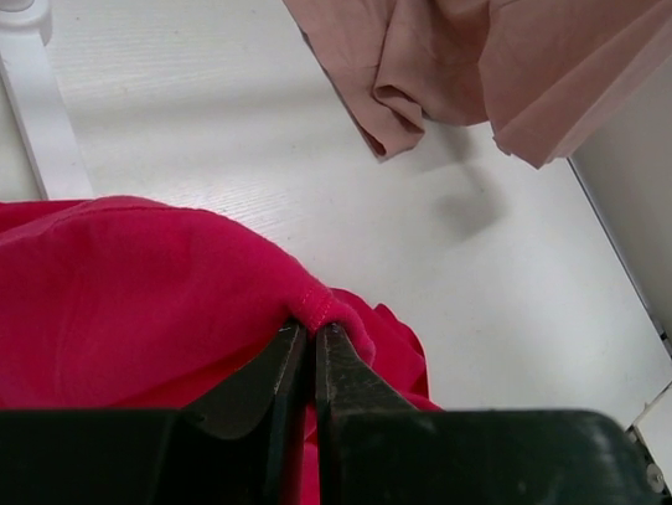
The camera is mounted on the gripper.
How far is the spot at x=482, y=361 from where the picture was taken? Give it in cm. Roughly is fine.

46 cm

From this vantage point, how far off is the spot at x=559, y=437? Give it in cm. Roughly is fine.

3 cm

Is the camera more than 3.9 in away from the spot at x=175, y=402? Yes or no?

Yes

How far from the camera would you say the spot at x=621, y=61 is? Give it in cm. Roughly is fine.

36 cm

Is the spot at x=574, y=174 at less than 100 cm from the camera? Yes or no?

Yes

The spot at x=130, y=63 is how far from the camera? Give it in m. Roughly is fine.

0.39 m

